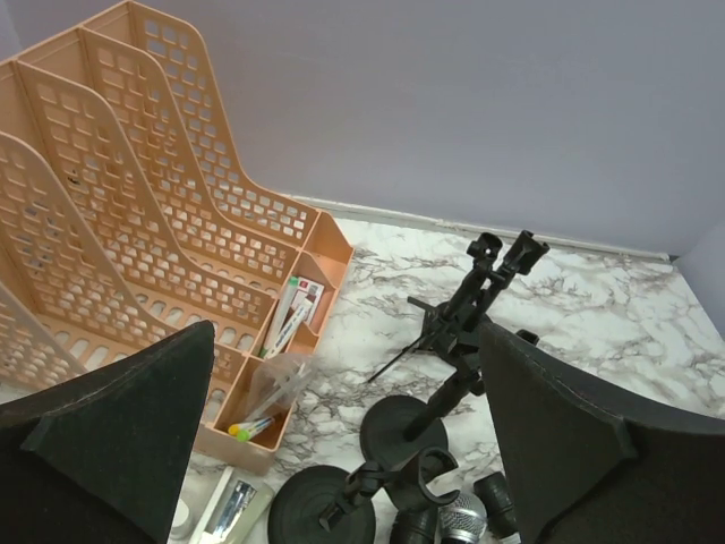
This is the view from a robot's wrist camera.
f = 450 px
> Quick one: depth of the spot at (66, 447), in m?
0.076
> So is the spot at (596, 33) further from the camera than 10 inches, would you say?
yes
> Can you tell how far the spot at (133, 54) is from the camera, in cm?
42.4
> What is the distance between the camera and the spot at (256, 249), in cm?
58.7
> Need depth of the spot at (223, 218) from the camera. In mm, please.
559
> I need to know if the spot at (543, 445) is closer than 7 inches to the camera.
yes
